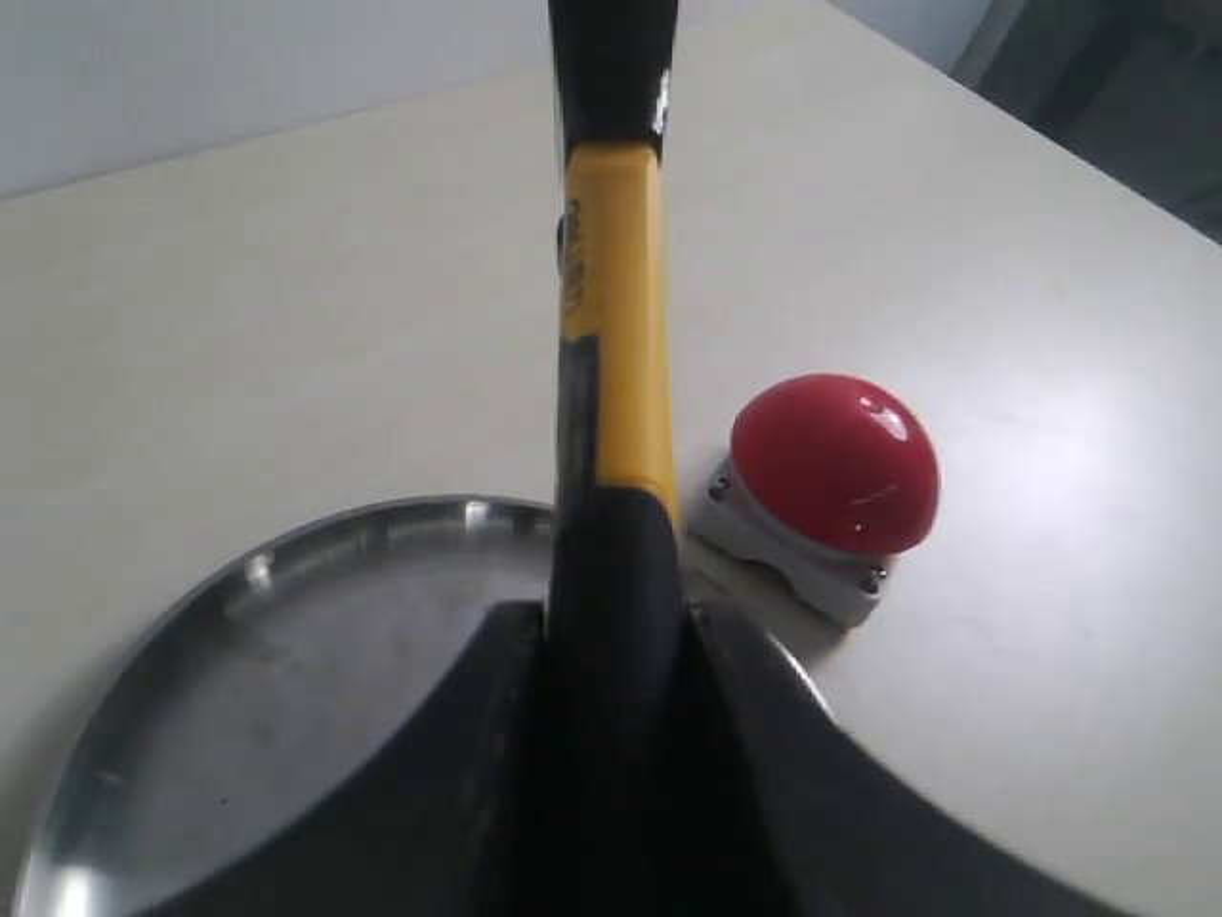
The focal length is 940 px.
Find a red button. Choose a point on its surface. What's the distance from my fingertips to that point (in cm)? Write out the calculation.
Where the fingertips would meet: at (621, 666), depth ≈ 12.0 cm
Red button: at (837, 459), depth ≈ 37.1 cm
Ahead = object depth − fingertip depth = 37.1 − 12.0 = 25.1 cm
Right of the fingertips ≈ 8.9 cm
Down from the fingertips ≈ -1.5 cm
Total distance = √(ahead² + right² + down²) = √(25.1² + 8.9² + (-1.5)²) = 26.7 cm
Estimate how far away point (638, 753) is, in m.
0.086
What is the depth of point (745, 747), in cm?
7.6
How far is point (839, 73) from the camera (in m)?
0.778
